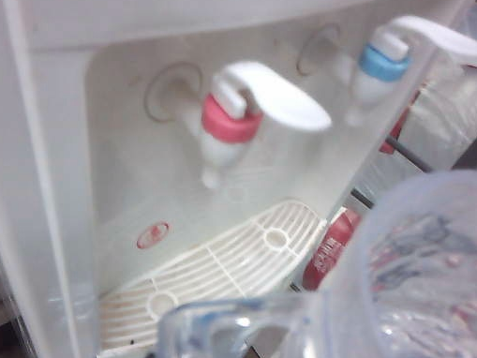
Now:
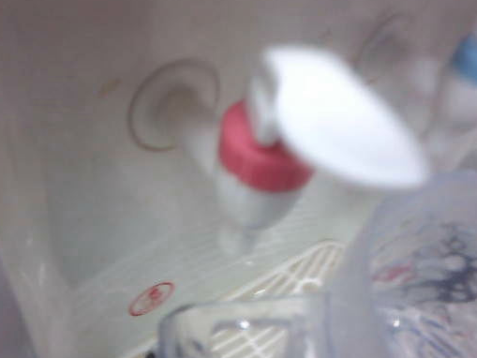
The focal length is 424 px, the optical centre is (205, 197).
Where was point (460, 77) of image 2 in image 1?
[363, 72]
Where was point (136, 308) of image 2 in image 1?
[141, 242]
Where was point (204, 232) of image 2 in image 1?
[192, 184]
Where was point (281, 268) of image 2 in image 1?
[252, 220]
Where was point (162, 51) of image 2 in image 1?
[167, 58]
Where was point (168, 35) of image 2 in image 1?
[170, 48]
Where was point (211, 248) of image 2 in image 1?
[197, 198]
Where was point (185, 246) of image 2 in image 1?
[178, 195]
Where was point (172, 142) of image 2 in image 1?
[171, 116]
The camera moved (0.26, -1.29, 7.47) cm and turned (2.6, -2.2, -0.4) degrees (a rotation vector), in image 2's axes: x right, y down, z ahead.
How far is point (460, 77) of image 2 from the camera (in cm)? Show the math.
In image 1: (363, 72)
Lens distortion: small
Corrected for the turn = (363, 72) rotated by (-2.6, 2.2, 0.4) degrees = (381, 92)
Disparity in x = 381 - 460 = -79 px
Pixels from centre = 381 - 205 = 176 px
Depth = (focal length · move right - pixels from centre · move ahead) / disparity = (424 · 0.26 - 176 · 7.47) / (-79) = (110.24 - 1314.72) / (-79) = -1204.48 / (-79) = 15.2 cm
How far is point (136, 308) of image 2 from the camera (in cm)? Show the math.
In image 1: (141, 242)
Lens distortion: small
Corrected for the turn = (141, 242) rotated by (-2.6, 2.2, 0.4) degrees = (157, 261)
Disparity in y = 261 - 308 = -47 px
Pixels from centre = 261 - 197 = 64 px
Depth = (focal length · move down - pixels from centre · move ahead) / disparity = (424 · (-1.29) - 64 · 7.47) / (-47) = (-546.96 - 478.08) / (-47) = -1025.04 / (-47) = 21.8 cm
